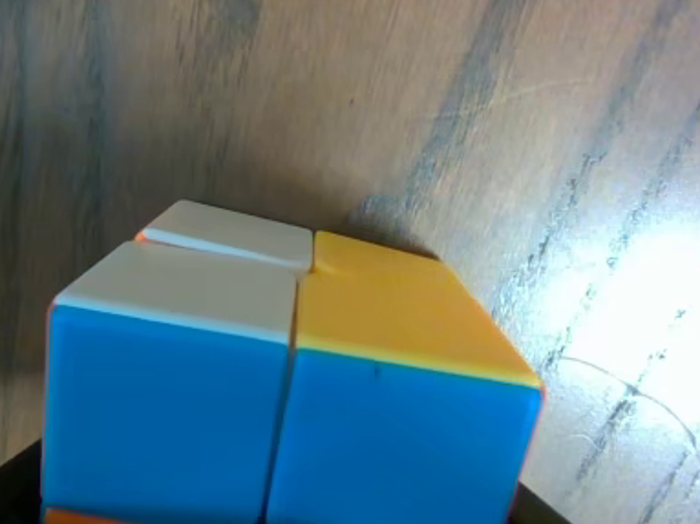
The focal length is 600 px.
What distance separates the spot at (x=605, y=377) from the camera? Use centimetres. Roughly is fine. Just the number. 12
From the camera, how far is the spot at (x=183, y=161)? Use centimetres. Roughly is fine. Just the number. 10
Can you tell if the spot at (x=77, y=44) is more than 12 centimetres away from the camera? No
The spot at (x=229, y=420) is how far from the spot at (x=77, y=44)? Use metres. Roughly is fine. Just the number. 0.07
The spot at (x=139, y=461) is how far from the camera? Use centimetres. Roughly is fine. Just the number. 6
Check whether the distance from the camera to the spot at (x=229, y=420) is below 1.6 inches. No
